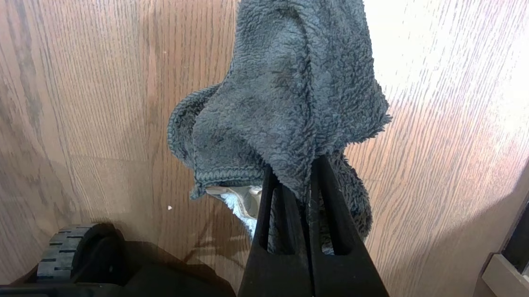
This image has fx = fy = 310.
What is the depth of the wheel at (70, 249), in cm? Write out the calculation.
Actual size ≈ 6.3 cm
Opposite edges: (54, 234), (83, 261)
Size in pixels = √((83 - 54)² + (261 - 234)²) = 40 px
Distance from the camera = focal length × actual size / size in pixels = 310 × 6.3 / 40 = 48.8 cm
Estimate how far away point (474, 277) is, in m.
0.547
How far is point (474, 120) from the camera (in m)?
0.436
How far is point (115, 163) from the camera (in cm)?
49.6
